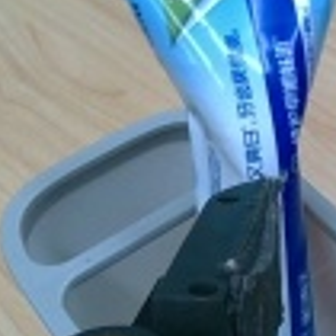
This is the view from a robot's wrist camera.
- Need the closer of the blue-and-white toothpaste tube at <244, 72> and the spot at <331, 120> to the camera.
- The closer one is the blue-and-white toothpaste tube at <244, 72>.
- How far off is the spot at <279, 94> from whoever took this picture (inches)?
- About 6.0 inches.
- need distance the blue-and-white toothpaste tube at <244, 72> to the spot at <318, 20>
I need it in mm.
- They're about 23 millimetres apart.
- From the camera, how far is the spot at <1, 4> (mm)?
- 494 millimetres, roughly.
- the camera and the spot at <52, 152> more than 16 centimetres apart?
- yes
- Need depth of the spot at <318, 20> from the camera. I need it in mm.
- The camera is 158 millimetres from the spot at <318, 20>.
